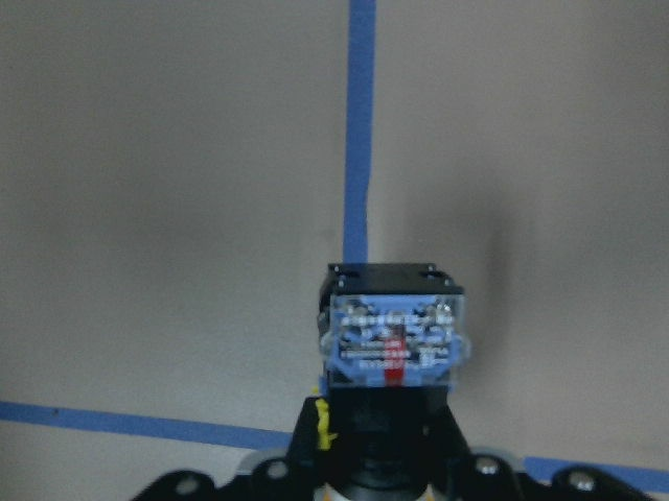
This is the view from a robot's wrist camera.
Taking the spot at pixel 298,46 as the reference, how far behind it is the spot at pixel 26,306 in depth?
A: 2.5 cm B: 1.7 cm C: 5.6 cm D: 3.8 cm
Answer: D
Estimate depth: the spot at pixel 499,68.
A: 32.5 cm B: 17.4 cm C: 60.9 cm
Answer: B
How far does the spot at pixel 21,359 lie from the point of view of this shot?
A: 6.2 cm B: 14.8 cm C: 9.6 cm D: 22.7 cm
Answer: D
Can you tell me whether the spot at pixel 150,395 or the spot at pixel 559,184 is closer to the camera?
A: the spot at pixel 559,184 B: the spot at pixel 150,395
Answer: A
Are the camera and the spot at pixel 224,135 separated by more than 10 cm?
A: Yes B: No
Answer: A
